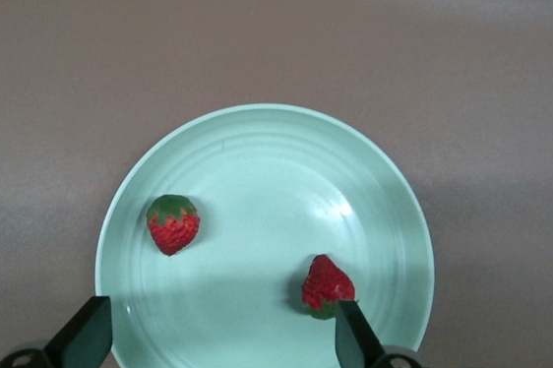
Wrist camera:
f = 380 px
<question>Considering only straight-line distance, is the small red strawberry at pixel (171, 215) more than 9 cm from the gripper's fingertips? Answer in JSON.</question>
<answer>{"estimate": false}</answer>
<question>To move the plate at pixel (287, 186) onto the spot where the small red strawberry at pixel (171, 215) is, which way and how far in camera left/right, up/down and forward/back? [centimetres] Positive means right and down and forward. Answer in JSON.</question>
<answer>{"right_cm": -6.9, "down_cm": 1.6, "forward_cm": -2.9}</answer>
